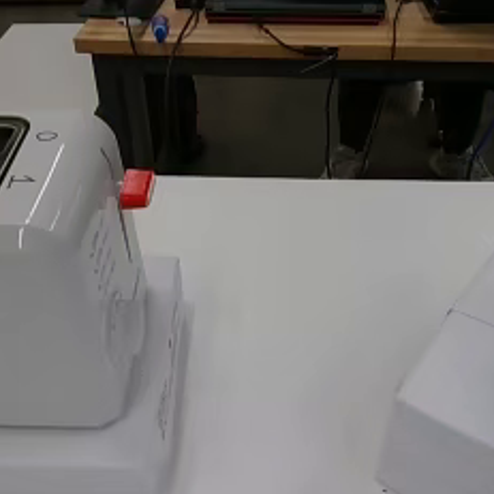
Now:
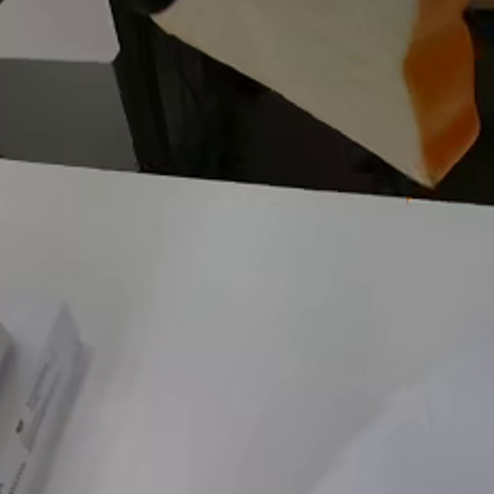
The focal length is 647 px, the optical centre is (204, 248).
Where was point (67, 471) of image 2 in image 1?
[202, 387]
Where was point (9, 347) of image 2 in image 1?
[146, 291]
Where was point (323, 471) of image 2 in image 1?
[409, 365]
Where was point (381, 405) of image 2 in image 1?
[439, 318]
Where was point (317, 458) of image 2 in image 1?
[402, 357]
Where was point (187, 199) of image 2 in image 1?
[238, 192]
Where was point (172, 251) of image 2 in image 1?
[238, 229]
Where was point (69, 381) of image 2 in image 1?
[182, 325]
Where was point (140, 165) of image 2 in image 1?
hidden
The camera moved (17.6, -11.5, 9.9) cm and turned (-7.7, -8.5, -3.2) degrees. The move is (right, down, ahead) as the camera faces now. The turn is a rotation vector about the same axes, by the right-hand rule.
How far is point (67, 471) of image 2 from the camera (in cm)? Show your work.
Match in image 1: (202, 387)
Lens distortion: small
Corrected for the turn = (202, 387) rotated by (7.7, 8.5, 3.2) degrees = (293, 301)
Shift in x = 293 − 67 = 226 px
Pixels from centre = 293 − 204 = 89 px
Depth = (focal length × move right − pixels from centre × move ahead) / shift = (647 × 17.6 − 89 × 9.9) / 226 = (11387.2 − 881.1) / 226 = 10506.1 / 226 = 46.5 cm
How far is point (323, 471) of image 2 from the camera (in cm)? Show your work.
Match in image 1: (409, 365)
Lens distortion: small
Corrected for the turn = (409, 365) rotated by (7.7, 8.5, 3.2) degrees = (511, 295)
Shift in x = 511 − 323 = 188 px
Pixels from centre = 511 − 204 = 307 px
Depth = (focal length × move right − pixels from centre × move ahead) / shift = (647 × 17.6 − 307 × 9.9) / 188 = (11387.2 − 3039.3) / 188 = 8347.9 / 188 = 44.4 cm
